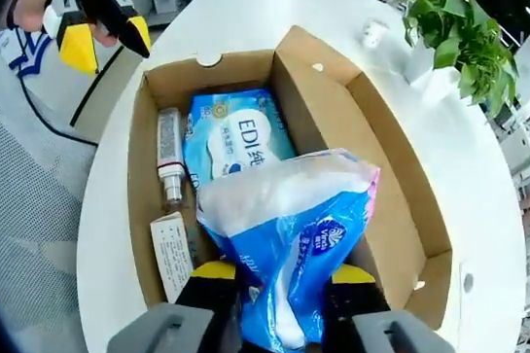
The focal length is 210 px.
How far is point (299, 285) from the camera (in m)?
0.078
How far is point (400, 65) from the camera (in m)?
0.466
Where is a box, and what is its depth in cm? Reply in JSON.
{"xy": [331, 108], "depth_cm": 21.3}
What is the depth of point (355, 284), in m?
0.077
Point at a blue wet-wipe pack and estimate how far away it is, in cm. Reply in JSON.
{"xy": [236, 132], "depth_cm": 21.8}
